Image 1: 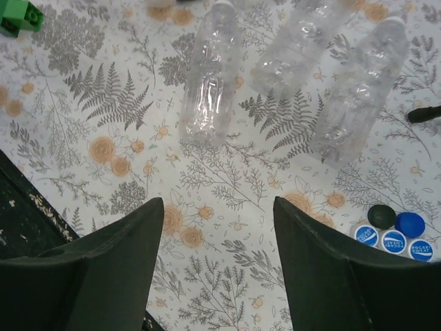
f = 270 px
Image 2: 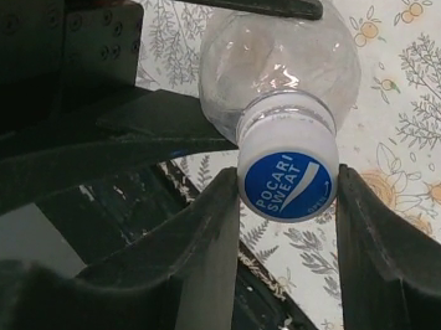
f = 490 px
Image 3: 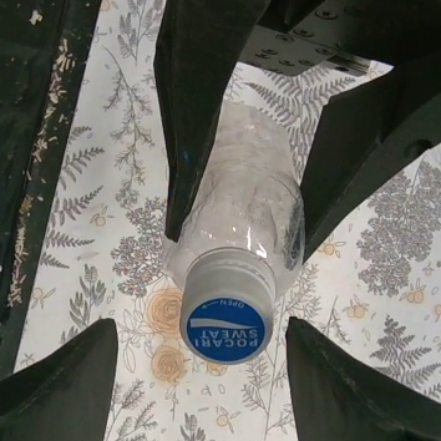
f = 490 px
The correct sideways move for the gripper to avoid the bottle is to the left.
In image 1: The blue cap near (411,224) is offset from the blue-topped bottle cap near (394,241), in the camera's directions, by 2 cm right, 2 cm up and 0 cm forward.
